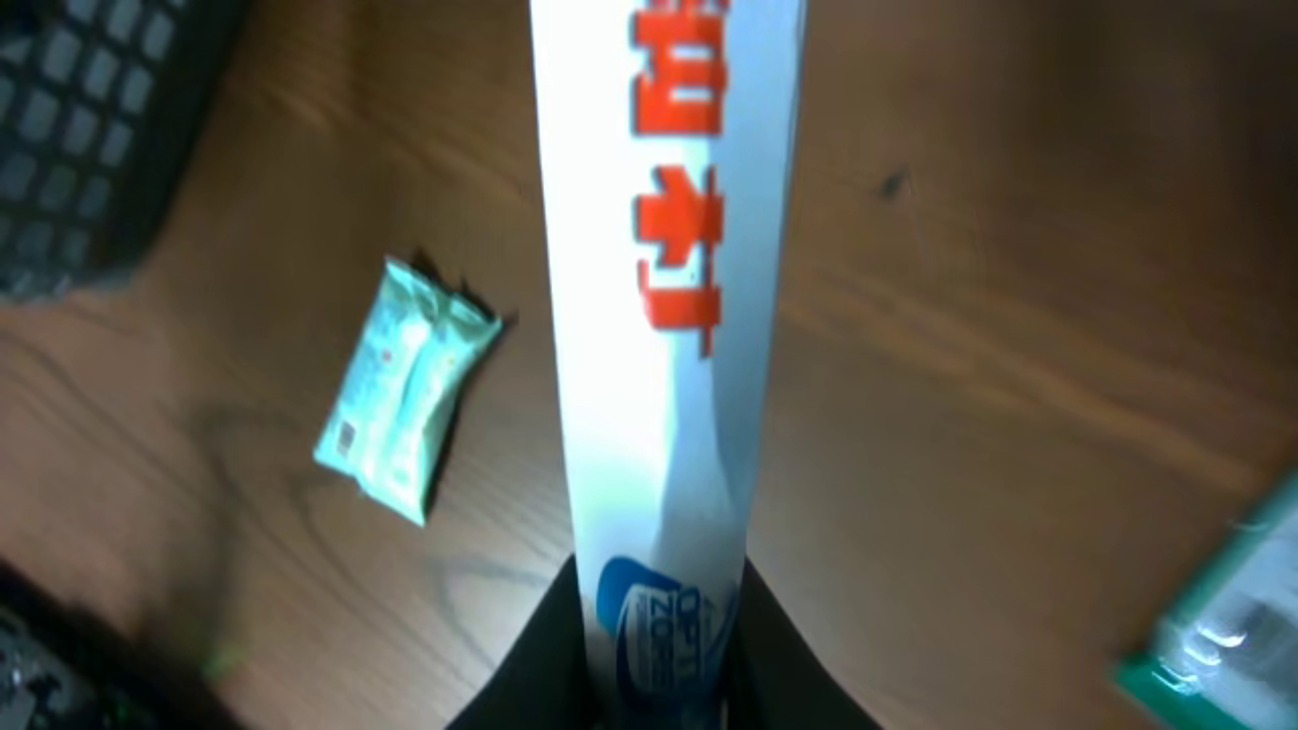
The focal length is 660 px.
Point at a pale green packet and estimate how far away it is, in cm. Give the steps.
Pixel: (430, 333)
Edges: (365, 491), (445, 291)
Apparent size = sqrt((445 - 365)^2 + (491 - 291)^2) = 215 px
Real size ≈ 12.8 cm
Depth = focal length * real size / apparent size = 660 * 12.8 / 215 = 39.3 cm
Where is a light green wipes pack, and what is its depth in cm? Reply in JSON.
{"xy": [1213, 676], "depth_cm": 27.7}
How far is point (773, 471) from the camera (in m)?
0.34
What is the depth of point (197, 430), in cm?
44.4
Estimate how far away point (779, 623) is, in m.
0.07
